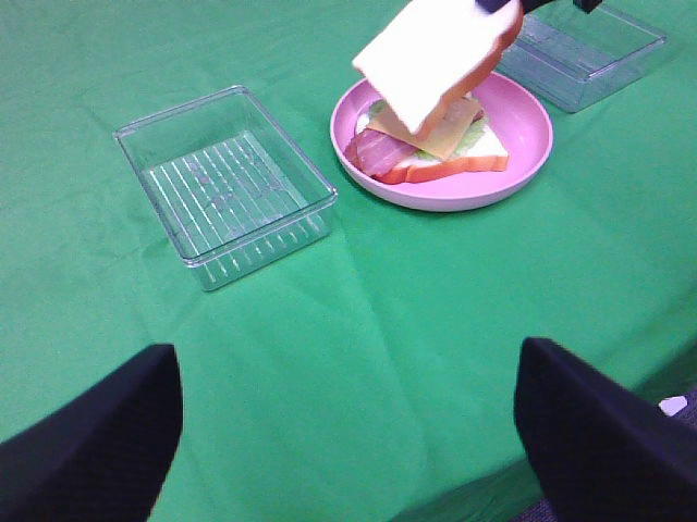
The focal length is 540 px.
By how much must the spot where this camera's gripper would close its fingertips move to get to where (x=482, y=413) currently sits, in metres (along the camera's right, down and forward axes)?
(0.093, 0.088, 0.245)

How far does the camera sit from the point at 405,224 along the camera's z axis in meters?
0.478

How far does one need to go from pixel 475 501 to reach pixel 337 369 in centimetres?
12.5

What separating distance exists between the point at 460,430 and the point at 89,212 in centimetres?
37.4

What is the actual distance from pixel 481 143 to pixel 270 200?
0.205 meters

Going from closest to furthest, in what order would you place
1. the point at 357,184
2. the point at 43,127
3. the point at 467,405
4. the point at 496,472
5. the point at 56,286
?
the point at 496,472, the point at 467,405, the point at 56,286, the point at 357,184, the point at 43,127

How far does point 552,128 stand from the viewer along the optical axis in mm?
556

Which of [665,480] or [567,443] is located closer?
[665,480]

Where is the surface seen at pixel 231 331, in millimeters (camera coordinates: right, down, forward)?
(-88, 72, 413)

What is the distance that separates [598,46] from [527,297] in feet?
1.247

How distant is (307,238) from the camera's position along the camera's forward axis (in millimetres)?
459

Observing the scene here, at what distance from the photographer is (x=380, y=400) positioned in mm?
373

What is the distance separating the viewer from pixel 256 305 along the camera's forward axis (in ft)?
1.404

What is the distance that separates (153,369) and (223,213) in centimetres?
39.9

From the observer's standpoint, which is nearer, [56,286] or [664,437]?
[664,437]

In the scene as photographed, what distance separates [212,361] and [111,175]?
0.243 m

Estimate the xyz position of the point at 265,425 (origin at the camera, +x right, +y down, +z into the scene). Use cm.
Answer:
(-5.5, 12.8, 36.5)

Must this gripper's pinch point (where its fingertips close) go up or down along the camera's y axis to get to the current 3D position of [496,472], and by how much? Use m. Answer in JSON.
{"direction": "down", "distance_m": 0.118}

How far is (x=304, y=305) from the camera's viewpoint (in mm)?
426

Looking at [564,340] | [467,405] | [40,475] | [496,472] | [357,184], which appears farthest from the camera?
[357,184]

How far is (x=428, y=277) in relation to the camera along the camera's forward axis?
0.440m

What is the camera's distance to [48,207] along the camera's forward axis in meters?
0.507

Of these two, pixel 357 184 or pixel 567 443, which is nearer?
pixel 567 443

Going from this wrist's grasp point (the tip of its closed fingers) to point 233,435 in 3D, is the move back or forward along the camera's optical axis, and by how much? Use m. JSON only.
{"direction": "forward", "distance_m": 0.241}

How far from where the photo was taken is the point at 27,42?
703mm

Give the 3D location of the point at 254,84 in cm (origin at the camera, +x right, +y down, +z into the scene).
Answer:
(-10.7, -17.8, 62.7)

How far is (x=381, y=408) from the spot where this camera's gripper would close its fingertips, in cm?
26.5
